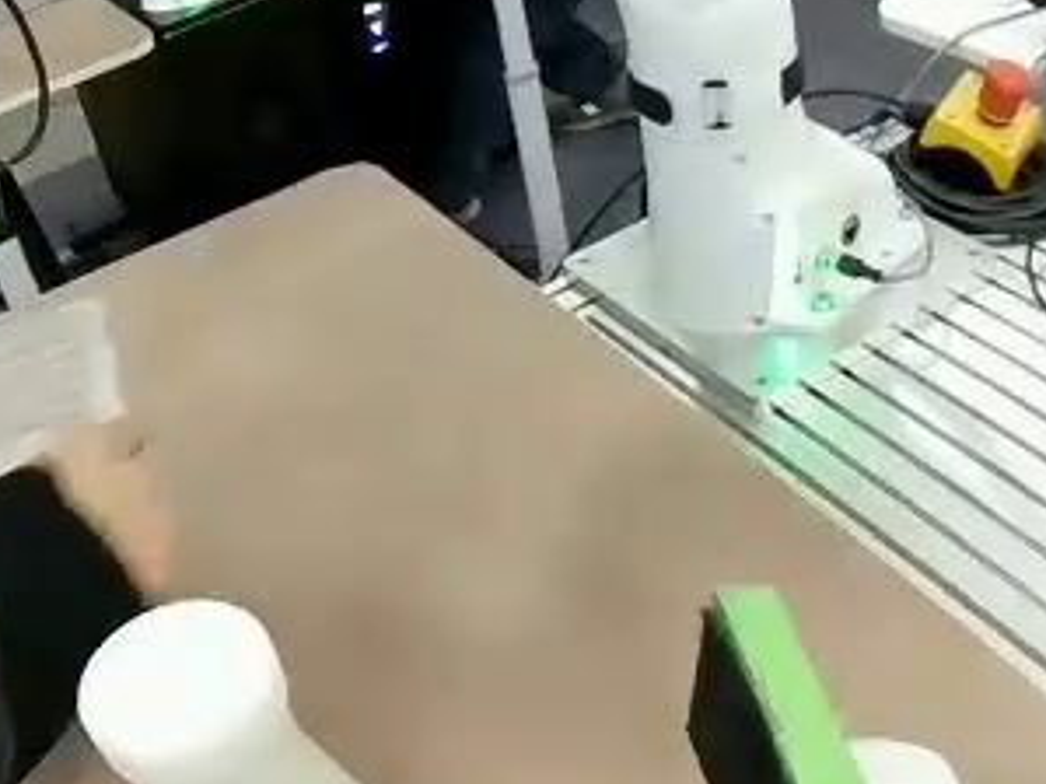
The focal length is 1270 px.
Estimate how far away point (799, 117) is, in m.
0.793
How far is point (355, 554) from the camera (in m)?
0.572
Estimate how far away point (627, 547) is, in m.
0.532
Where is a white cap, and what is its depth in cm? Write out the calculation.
Location: (187, 691)
Opposite edges: (94, 744), (268, 640)
Size in pixels = √((268 - 94)² + (744 - 640)²) = 203 px
Physical size ≈ 5.1 cm
Distance = focal length × physical size / size in pixels = 1270 × 5.1 / 203 = 31.9 cm
